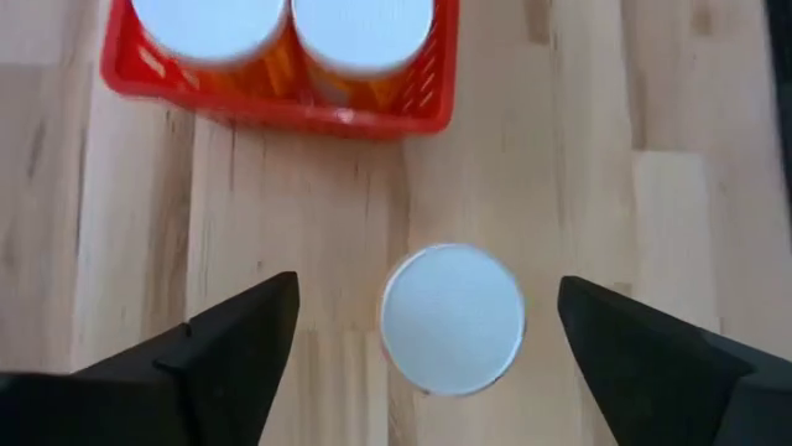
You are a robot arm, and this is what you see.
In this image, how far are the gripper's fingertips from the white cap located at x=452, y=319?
16 millimeters.
